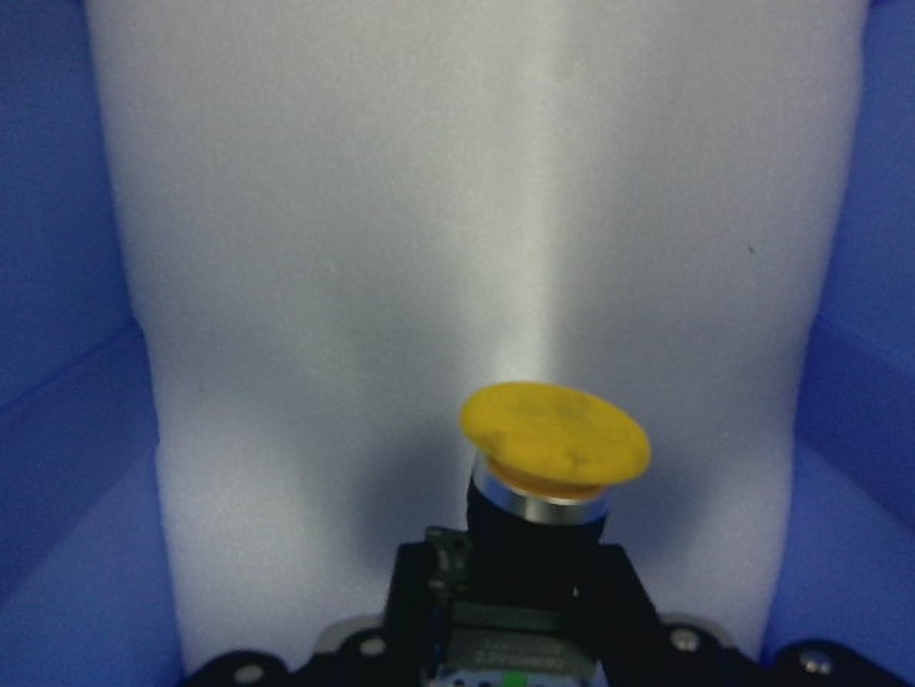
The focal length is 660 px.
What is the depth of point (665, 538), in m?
0.190
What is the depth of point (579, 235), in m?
0.163
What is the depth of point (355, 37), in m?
0.148
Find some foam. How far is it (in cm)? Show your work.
Position in the image: (392, 208)
Edges: (147, 334), (805, 334)
Span in the image = 805 − 147 = 658 px
Physical span ≈ 16.8 cm
Depth = focal length × physical span / span in the image = 660 × 16.8 / 658 = 16.9 cm
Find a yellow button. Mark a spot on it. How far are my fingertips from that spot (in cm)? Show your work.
Where the fingertips would meet: pixel (509, 583), depth ≈ 16.0 cm
Yellow button: pixel (551, 440), depth ≈ 14.1 cm
Forward = object depth − fingertip depth = 14.1 − 16.0 = -1.9 cm
Right of the fingertips ≈ 0.7 cm
Down from the fingertips ≈ -3.7 cm
Straight-line distance = √(forward² + right² + down²) = √((-1.9)² + 0.7² + (-3.7)²) = 4.2 cm
